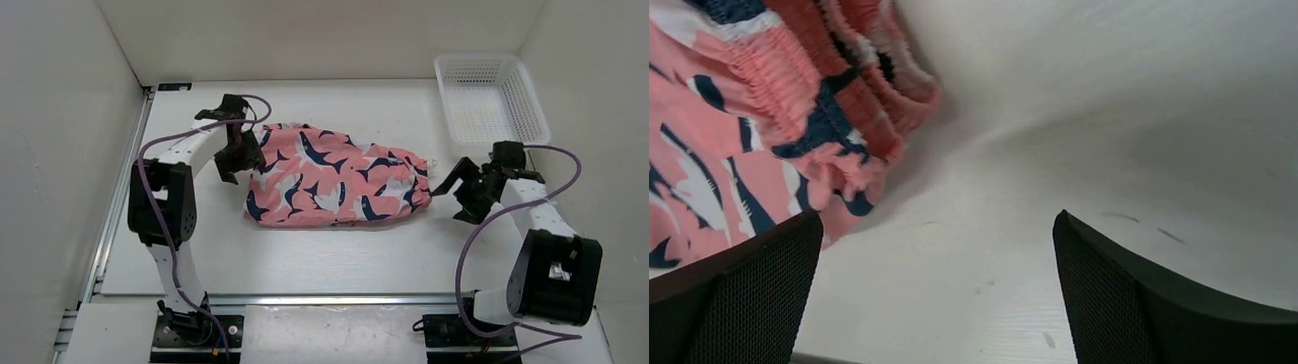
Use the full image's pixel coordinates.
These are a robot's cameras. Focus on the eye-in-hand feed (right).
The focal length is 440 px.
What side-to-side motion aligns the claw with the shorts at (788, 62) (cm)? It's 6.0 cm left.
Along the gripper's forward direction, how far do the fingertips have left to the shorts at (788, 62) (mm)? Roughly 52 mm ahead of the tips.
